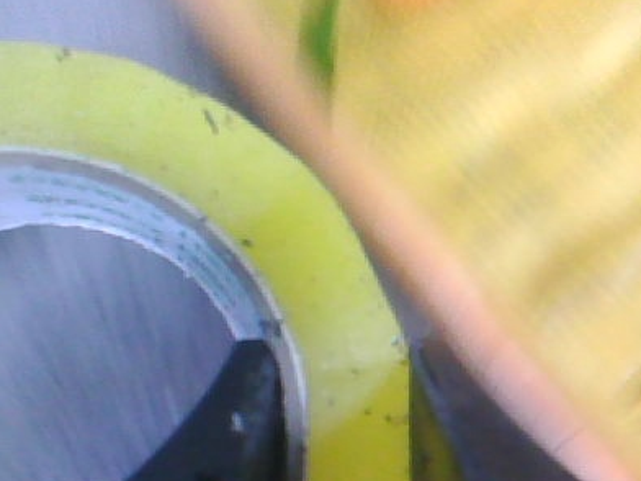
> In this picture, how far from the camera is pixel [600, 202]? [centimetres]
~25.7 centimetres
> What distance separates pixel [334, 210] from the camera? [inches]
~4.2 inches
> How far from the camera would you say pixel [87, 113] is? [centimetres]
~10.6 centimetres
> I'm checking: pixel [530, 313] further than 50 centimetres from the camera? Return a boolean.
False
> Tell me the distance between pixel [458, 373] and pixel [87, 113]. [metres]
~0.058 metres
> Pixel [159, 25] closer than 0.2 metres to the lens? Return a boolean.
False
